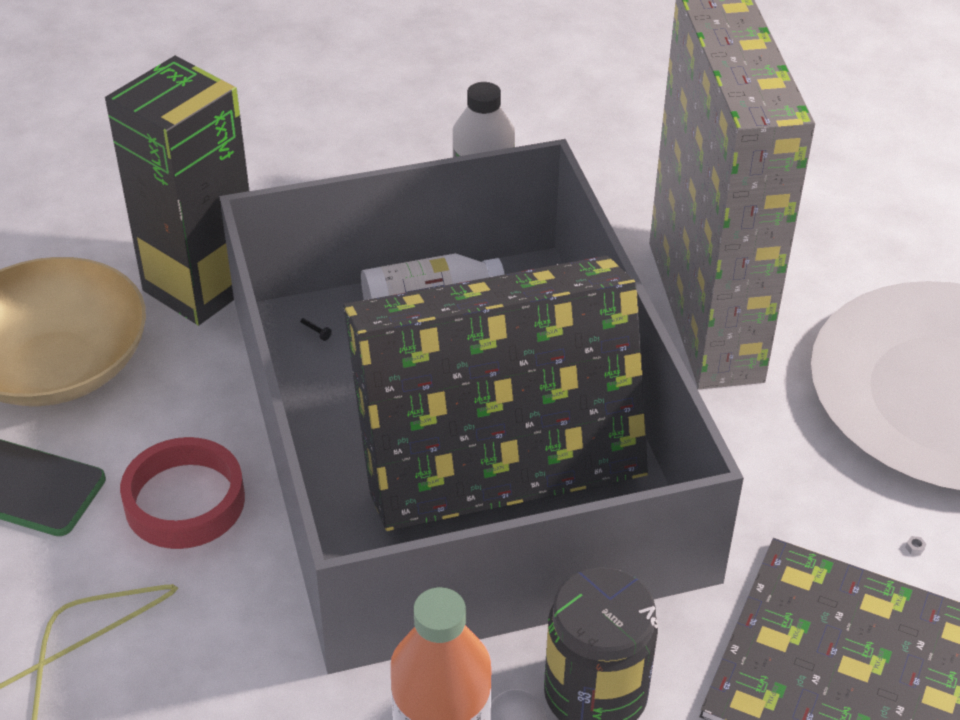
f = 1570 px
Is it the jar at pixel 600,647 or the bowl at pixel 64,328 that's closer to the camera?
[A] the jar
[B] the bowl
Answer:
[A] the jar
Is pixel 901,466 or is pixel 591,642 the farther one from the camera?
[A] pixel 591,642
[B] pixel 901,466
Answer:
[B] pixel 901,466
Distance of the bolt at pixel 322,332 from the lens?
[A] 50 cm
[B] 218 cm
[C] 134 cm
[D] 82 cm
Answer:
[C] 134 cm
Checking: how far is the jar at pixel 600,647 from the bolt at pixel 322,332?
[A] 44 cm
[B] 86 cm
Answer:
[A] 44 cm
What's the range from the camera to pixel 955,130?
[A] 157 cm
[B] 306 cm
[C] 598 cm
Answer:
[A] 157 cm
